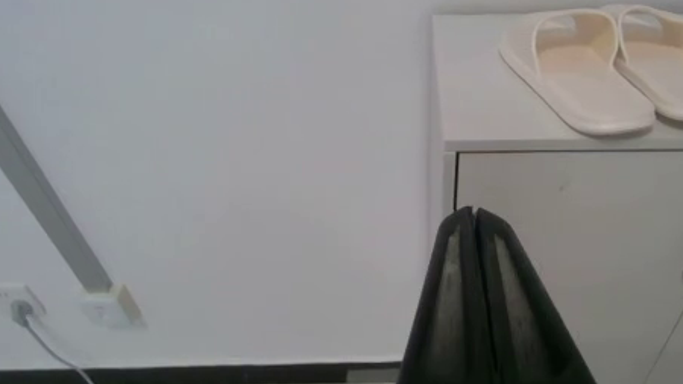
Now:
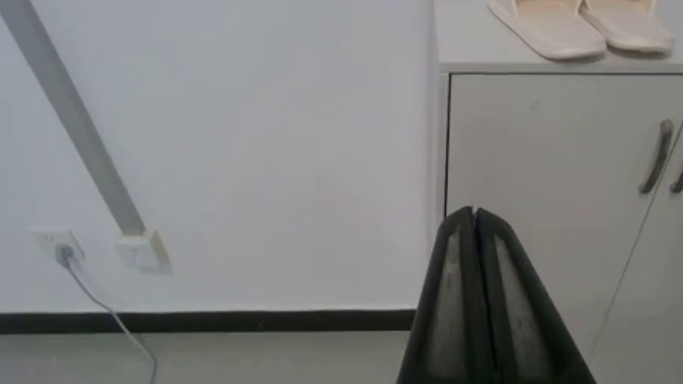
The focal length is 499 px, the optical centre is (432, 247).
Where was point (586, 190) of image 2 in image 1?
[621, 276]
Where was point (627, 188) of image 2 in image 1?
[671, 272]
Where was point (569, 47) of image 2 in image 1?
[611, 122]
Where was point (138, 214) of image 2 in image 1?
[103, 270]
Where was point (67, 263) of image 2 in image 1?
[25, 320]
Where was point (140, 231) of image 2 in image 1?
[106, 287]
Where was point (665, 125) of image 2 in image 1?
out of view
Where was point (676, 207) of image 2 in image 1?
out of view
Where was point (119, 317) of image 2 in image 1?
[85, 374]
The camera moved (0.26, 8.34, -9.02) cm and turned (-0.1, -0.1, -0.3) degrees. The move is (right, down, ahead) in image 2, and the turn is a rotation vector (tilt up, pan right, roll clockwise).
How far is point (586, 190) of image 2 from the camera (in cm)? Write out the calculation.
In image 1: (621, 276)
Lens distortion: small
Corrected for the turn = (621, 276) rotated by (0.1, 0.1, 0.3) degrees = (622, 276)
Disparity in y = 276 - 190 = 86 px
Pixels from centre = 276 - 247 = 29 px
Depth = (focal length * move down - pixels from centre * move ahead) / disparity = (499 * 8.34 - 29 * (-9.02)) / 86 = (4161.66 - (-261.58)) / 86 = 4423.24 / 86 = 51.4 cm
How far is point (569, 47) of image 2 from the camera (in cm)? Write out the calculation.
In image 1: (611, 122)
Lens distortion: small
Corrected for the turn = (611, 122) rotated by (0.1, 0.1, 0.3) degrees = (613, 122)
Disparity in y = 122 - 47 = 75 px
Pixels from centre = 122 - 247 = -125 px
Depth = (focal length * move down - pixels from centre * move ahead) / disparity = (499 * 8.34 - (-125) * (-9.02)) / 75 = (4161.66 - 1127.5) / 75 = 3034.16 / 75 = 40.5 cm
